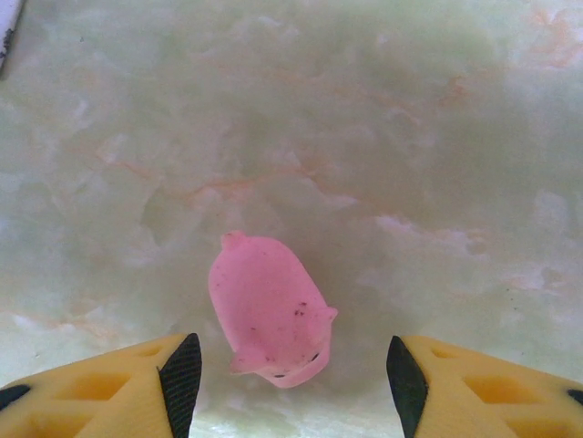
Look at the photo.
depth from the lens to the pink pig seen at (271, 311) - 10.0 centimetres.
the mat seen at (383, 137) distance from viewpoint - 13.4 centimetres.
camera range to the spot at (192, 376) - 8.9 centimetres.
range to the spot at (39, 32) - 13.7 centimetres.
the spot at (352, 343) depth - 12.3 centimetres.
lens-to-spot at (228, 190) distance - 13.0 centimetres.
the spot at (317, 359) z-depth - 10.2 centimetres.
